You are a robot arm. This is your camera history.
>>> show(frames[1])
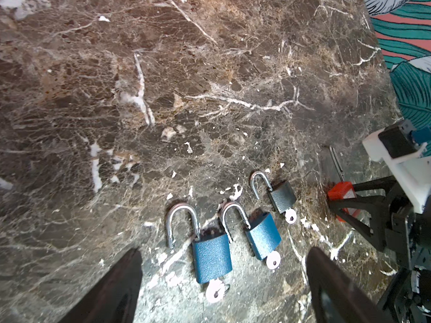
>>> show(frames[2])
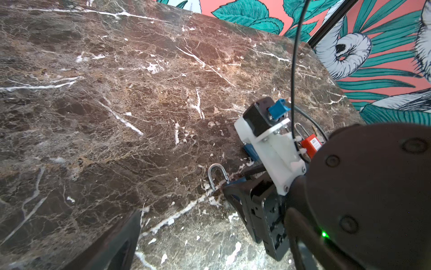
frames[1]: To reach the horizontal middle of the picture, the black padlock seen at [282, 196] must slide left.
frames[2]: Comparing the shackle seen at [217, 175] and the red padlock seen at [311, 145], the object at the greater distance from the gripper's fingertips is the red padlock.
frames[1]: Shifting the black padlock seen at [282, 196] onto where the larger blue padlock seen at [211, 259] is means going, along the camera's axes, 8.6 centimetres to the left, 4.0 centimetres down and 6.4 centimetres back.
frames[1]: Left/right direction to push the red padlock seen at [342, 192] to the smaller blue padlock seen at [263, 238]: left.
